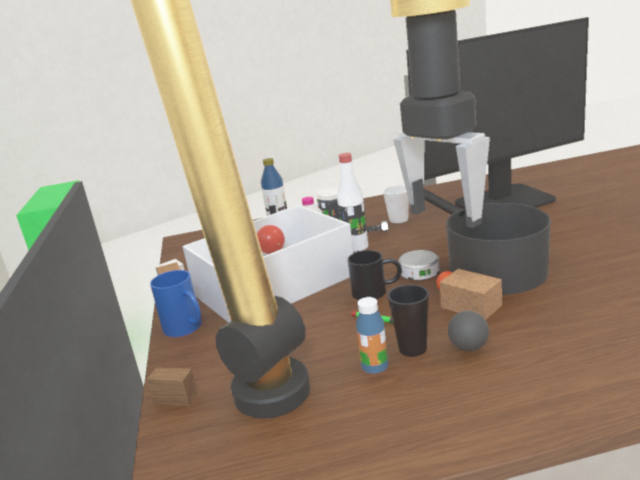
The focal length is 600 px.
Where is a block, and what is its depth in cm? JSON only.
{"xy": [172, 386], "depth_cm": 94.9}
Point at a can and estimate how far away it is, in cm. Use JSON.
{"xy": [419, 265], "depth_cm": 123.2}
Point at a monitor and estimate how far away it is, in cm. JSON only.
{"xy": [519, 102], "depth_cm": 150.0}
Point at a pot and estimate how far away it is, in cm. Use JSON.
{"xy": [499, 256], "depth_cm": 111.5}
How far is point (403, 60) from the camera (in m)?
5.542
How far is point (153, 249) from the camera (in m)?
4.066
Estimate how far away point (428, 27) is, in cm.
54.0
